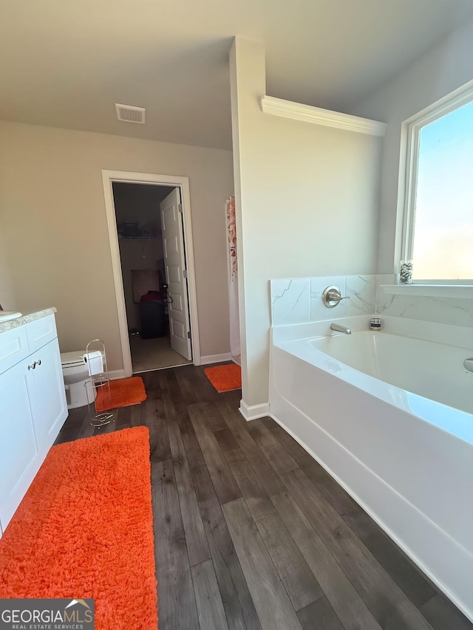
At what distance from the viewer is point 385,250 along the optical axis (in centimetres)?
206

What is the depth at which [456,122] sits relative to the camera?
160 centimetres

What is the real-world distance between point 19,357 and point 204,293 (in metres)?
1.88

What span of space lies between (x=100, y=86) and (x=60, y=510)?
2.68 meters

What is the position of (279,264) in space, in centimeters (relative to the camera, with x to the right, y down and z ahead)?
(31, -36, 177)

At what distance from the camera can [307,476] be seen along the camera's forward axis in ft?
4.27

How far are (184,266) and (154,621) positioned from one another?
8.50 ft

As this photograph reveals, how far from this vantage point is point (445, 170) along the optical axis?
169cm

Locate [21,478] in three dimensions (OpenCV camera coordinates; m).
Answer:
(-1.03, 0.78, 1.19)

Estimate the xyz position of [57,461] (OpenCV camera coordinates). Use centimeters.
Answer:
(-105, 86, 145)

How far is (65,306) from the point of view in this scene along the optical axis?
8.09ft

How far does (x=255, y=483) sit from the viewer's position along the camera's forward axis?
1.27 metres

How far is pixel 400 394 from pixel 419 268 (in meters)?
1.30

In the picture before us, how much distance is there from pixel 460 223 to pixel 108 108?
9.15 feet

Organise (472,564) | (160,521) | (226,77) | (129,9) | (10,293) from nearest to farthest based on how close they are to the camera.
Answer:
(472,564), (160,521), (129,9), (226,77), (10,293)

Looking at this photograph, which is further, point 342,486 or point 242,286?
point 242,286

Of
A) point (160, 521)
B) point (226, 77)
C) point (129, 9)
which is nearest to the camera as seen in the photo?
point (160, 521)

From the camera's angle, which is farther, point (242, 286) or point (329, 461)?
point (242, 286)

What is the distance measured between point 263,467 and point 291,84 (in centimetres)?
270

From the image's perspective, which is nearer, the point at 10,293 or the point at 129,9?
the point at 129,9

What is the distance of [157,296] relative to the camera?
170 inches

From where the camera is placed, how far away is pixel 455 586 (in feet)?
2.61

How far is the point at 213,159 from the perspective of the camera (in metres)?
2.79
